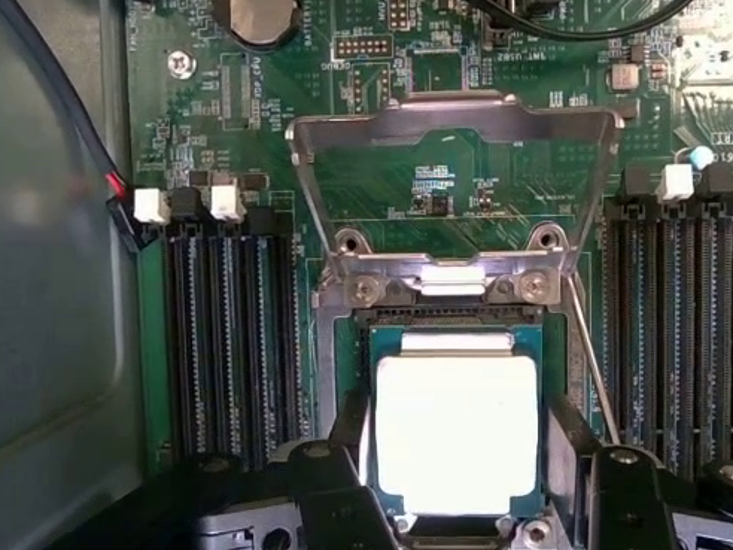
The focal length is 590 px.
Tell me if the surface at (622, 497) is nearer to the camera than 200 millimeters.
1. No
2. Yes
2
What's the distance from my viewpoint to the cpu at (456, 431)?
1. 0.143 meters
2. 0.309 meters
1
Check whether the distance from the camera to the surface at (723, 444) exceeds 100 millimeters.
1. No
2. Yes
2
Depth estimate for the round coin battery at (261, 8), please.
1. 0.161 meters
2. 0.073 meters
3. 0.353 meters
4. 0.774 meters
1
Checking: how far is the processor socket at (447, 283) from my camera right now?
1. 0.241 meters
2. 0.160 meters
2
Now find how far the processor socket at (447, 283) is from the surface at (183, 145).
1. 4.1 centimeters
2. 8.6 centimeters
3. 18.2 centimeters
2
